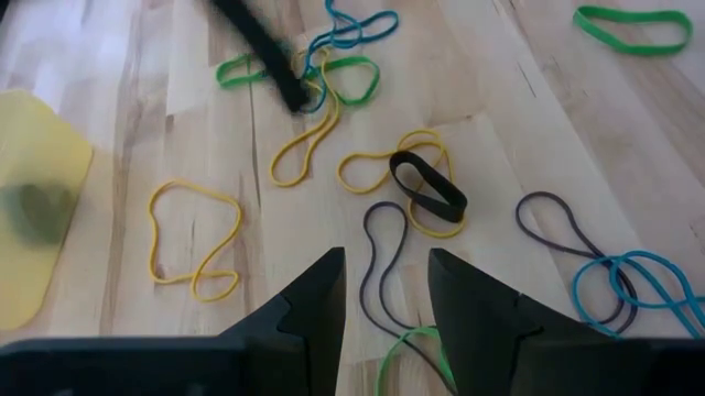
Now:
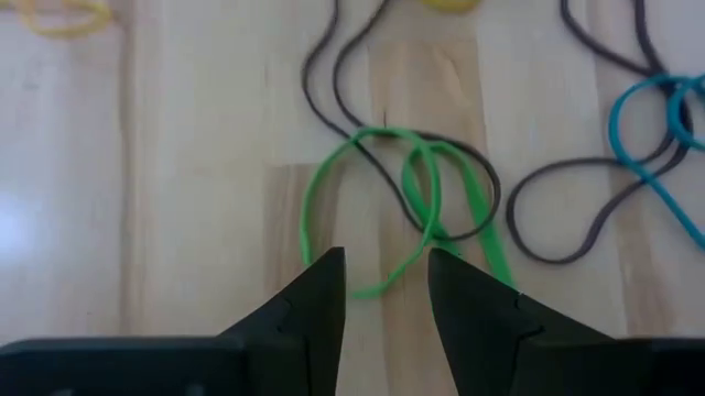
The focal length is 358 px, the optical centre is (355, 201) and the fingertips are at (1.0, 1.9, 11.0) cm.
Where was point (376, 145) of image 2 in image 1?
[418, 340]
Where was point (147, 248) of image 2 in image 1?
out of view
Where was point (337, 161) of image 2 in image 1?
[393, 354]
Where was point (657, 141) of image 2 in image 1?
[612, 305]
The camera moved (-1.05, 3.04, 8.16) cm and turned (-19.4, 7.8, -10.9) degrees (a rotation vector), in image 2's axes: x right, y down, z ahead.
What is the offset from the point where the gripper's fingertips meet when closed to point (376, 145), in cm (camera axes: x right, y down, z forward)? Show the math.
In image 1: (418, 340)
Lens distortion: small
Without the rotation = (418, 340) rotated by (19.4, -7.8, 10.9) degrees = (352, 216)
Disparity in y = 216 - 145 = 71 px
Pixels from centre = 216 - 201 = 15 px
Depth = (focal length * move down - pixels from centre * move ahead) / disparity = (358 * 3.04 - 15 * 8.16) / 71 = (1088.32 - 122.4) / 71 = 965.92 / 71 = 13.6 cm
Right of the camera = (x - centre x) * depth / focal length = (376 - 355) * 13.6 / 358 = 0.8 cm
Down from the camera = (y - centre y) * depth / focal length = (145 - 201) * 13.6 / 358 = -2.1 cm
Offset = (right, down, depth) - fingertips = (0.8, -2.1, 13.6) - (1.0, 1.9, 11.0) = (-0.2, -4.0, 2.6) cm
Between the fingers? no
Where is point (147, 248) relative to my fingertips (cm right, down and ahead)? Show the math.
In image 1: out of view, so can't triangulate
Depth by eye ≈ 13.8 cm
Right of the camera = (x - centre x) * depth / focal length = (147 - 355) * 13.8 / 358 = -8.0 cm
Down from the camera = (y - centre y) * depth / focal length = (248 - 201) * 13.8 / 358 = 1.8 cm
Offset = (right, down, depth) - fingertips = (-8.0, 1.8, 13.8) - (1.0, 1.9, 11.0) = (-9.0, -0.1, 2.8) cm
Between the fingers? no
